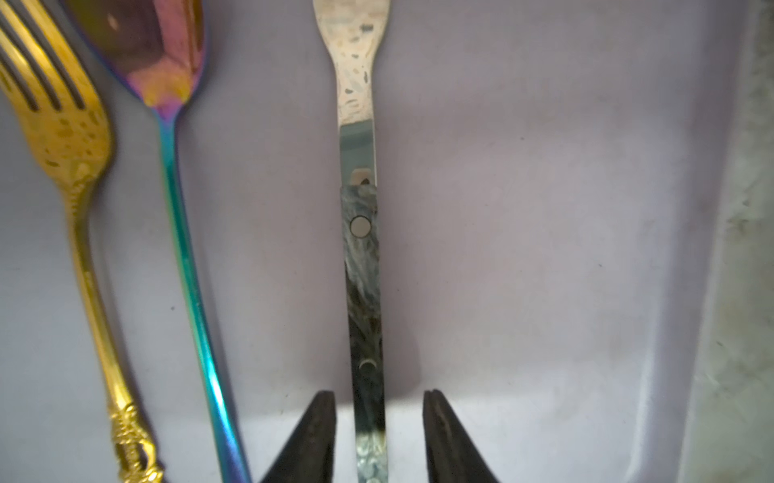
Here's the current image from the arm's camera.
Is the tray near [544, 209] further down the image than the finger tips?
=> No.
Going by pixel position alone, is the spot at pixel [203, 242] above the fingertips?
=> Yes.
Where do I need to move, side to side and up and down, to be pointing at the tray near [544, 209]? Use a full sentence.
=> Aiming the tool tip at the tray near [544, 209] without moving forward requires 56 millimetres to the right and 58 millimetres up.
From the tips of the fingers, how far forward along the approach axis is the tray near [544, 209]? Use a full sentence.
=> The fingertips would draw even with the tray near [544, 209] after a forward move of 28 millimetres.
